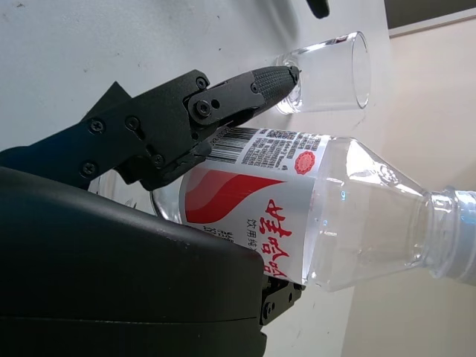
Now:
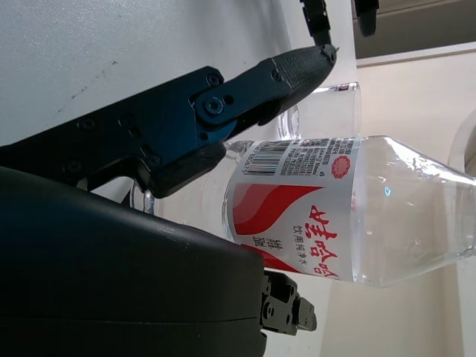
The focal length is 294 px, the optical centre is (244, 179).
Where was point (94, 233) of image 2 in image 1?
on the gripper
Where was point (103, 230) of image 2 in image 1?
on the gripper
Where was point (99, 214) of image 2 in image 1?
on the gripper
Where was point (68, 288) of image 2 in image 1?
on the gripper
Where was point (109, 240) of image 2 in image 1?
on the gripper
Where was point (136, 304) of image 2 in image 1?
on the gripper
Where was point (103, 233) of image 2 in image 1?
on the gripper
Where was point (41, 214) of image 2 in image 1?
on the gripper
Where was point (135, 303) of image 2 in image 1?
on the gripper
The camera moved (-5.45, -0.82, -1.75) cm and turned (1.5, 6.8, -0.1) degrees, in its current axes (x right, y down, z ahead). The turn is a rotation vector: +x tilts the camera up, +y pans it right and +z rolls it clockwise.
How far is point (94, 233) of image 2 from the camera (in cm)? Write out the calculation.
In image 1: it moves with the camera, so can't triangulate
Depth by eye ≈ 5.4 cm
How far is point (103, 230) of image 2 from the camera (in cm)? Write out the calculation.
In image 1: it moves with the camera, so can't triangulate
Depth by eye ≈ 5.5 cm
